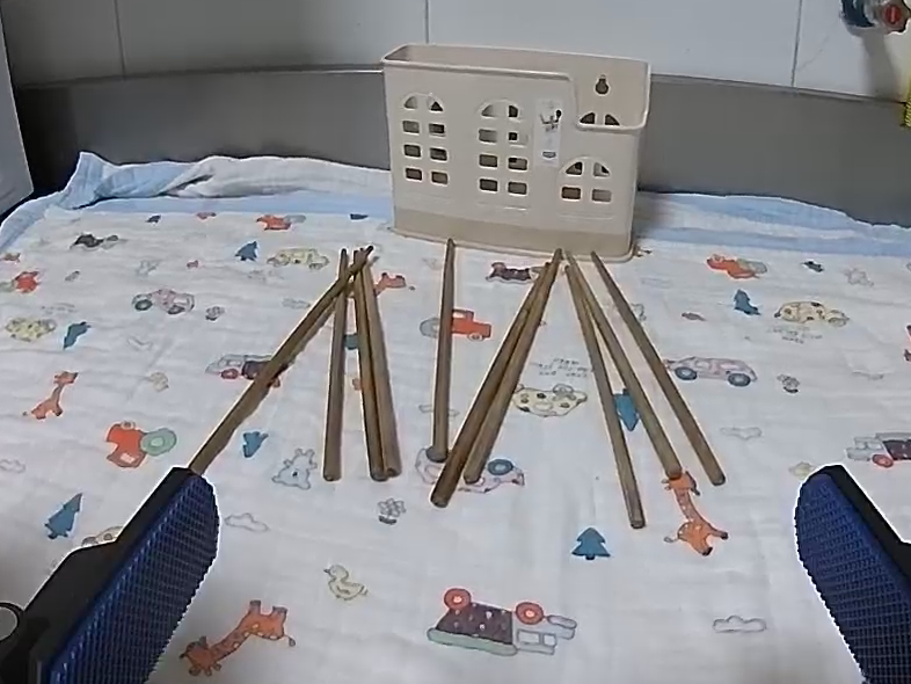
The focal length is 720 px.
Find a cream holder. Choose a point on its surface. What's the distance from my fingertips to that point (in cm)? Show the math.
Where the fingertips would meet: pixel (506, 470), depth ≈ 12.9 cm
Cream holder: pixel (514, 148), depth ≈ 50.9 cm
Ahead = object depth − fingertip depth = 50.9 − 12.9 = 38.0 cm
Right of the fingertips ≈ 0.9 cm
Down from the fingertips ≈ -12.6 cm
Distance = √(ahead² + right² + down²) = √(38.0² + 0.9² + (-12.6)²) = 40.0 cm
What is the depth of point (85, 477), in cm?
32.5
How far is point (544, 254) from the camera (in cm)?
54.4
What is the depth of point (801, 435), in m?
0.36
